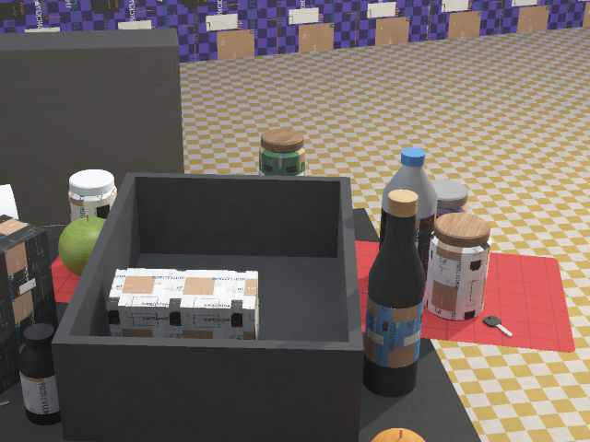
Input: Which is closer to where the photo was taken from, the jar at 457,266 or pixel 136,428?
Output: Pixel 136,428.
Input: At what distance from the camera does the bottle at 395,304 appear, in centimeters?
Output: Approximately 95.9 centimetres.
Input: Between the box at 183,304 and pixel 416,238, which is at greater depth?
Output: pixel 416,238
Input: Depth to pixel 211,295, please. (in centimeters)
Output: It's 101.6 centimetres away.
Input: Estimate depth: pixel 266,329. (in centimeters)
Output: Somewhere near 112.3 centimetres.
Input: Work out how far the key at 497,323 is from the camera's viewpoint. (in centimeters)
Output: It's 114.1 centimetres away.
